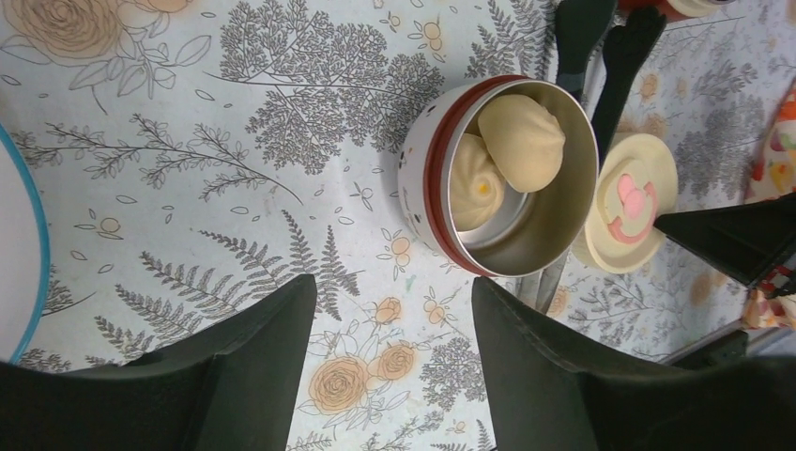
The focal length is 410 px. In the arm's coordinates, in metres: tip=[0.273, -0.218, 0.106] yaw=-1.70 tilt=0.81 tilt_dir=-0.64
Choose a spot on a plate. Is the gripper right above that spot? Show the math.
Plate: at (23, 225)
Where the gripper would land: (318, 233)
Gap right in the picture ≈ -0.132 m
Gap up in the picture ≈ 0.014 m
Picture right, in the arm's axes = (cos(yaw), sin(yaw)) = (cos(-1.70), sin(-1.70)) = (-0.129, -0.992)
Picture up, in the arm's axes = (-sin(yaw), cos(yaw)) = (0.992, -0.129)
Move = gap right × picture right + gap up × picture up = -0.132 × (-0.129, -0.992) + 0.014 × (0.992, -0.129) = (0.031, 0.129) m
Goal = tip + move = (0.273, -0.218) + (0.031, 0.129) = (0.304, -0.089) m
Distance to move = √(0.031² + 0.129²) = 0.133 m
Lined up (within 0.02 m)? 0.133 ≥ 0.02, so no
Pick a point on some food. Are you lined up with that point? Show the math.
Food: at (518, 127)
Where the gripper would land: (318, 233)
Gap right in the picture ≈ 0.097 m
Gap up in the picture ≈ 0.060 m
Picture right, in the arm's axes = (cos(yaw), sin(yaw)) = (cos(-1.70), sin(-1.70)) = (-0.129, -0.992)
Picture up, in the arm's axes = (-sin(yaw), cos(yaw)) = (0.992, -0.129)
Move = gap right × picture right + gap up × picture up = 0.097 × (-0.129, -0.992) + 0.060 × (0.992, -0.129) = (0.047, -0.104) m
Goal = tip + move = (0.273, -0.218) + (0.047, -0.104) = (0.320, -0.322) m
Distance to move = √(0.047² + (-0.104)²) = 0.114 m
Lined up (within 0.02 m)? 0.114 ≥ 0.02, so no
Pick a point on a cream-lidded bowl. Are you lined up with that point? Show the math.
Cream-lidded bowl: at (523, 239)
Where the gripper would land: (318, 233)
Gap right in the picture ≈ 0.127 m
Gap up in the picture ≈ -0.010 m
Picture right, in the arm's axes = (cos(yaw), sin(yaw)) = (cos(-1.70), sin(-1.70)) = (-0.129, -0.992)
Picture up, in the arm's axes = (-sin(yaw), cos(yaw)) = (0.992, -0.129)
Move = gap right × picture right + gap up × picture up = 0.127 × (-0.129, -0.992) + (-0.010) × (0.992, -0.129) = (-0.026, -0.125) m
Goal = tip + move = (0.273, -0.218) + (-0.026, -0.125) = (0.247, -0.343) m
Distance to move = √((-0.026)² + (-0.125)²) = 0.128 m
Lined up (within 0.02 m)? 0.128 ≥ 0.02, so no
